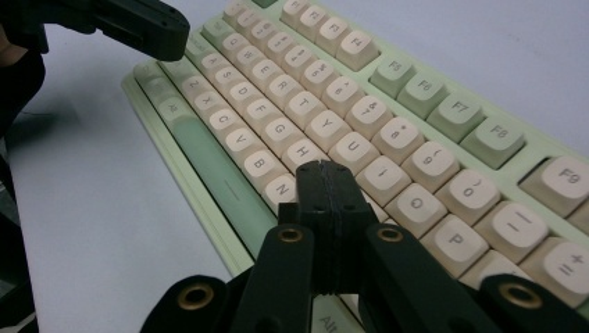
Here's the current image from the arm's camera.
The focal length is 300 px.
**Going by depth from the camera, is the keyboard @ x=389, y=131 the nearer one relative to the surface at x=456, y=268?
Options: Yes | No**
No

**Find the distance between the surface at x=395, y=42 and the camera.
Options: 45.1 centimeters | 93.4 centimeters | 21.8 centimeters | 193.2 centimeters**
21.8 centimeters

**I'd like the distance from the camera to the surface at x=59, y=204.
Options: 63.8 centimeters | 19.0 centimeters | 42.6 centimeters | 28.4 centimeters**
19.0 centimeters

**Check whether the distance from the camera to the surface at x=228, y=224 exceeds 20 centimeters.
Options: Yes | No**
No

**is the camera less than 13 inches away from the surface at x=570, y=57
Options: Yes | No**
Yes

